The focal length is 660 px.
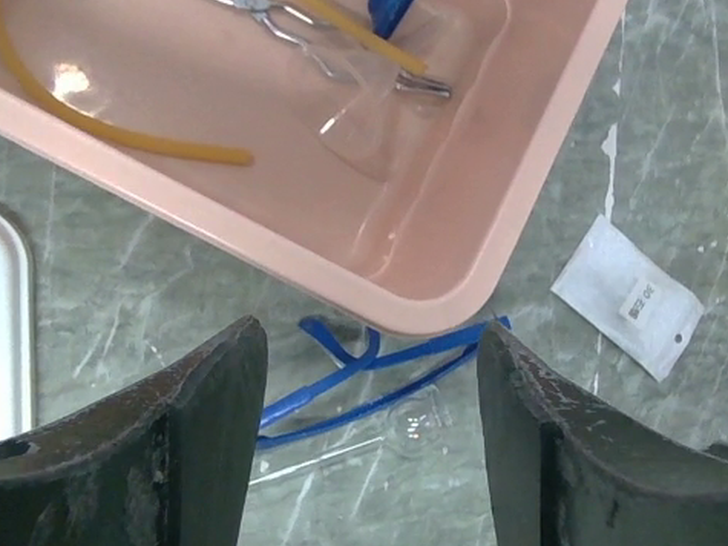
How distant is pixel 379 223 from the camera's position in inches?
14.32

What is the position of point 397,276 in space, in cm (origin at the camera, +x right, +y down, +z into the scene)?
(1.5, 0.2, 29.8)

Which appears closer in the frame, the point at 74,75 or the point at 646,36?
the point at 74,75

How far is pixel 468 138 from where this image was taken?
31.6 centimetres

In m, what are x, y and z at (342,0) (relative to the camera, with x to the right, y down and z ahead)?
(-0.012, -0.152, 0.366)

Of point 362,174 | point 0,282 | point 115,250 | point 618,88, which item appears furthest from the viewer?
point 618,88

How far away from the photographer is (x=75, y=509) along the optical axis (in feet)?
0.204

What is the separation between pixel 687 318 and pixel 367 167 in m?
0.225

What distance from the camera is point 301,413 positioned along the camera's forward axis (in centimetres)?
35.8

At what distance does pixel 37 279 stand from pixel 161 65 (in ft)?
0.412

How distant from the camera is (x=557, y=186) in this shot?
39.5cm

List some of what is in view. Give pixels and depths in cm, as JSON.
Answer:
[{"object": "pink tub", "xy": [549, 154], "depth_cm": 23.6}]

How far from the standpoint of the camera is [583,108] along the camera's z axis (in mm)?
401

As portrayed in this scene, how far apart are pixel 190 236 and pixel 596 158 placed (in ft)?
0.807

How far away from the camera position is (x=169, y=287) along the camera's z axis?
0.347 metres

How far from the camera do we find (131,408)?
9.4cm

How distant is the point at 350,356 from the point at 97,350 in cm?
12.8

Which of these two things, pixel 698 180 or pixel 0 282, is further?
pixel 698 180
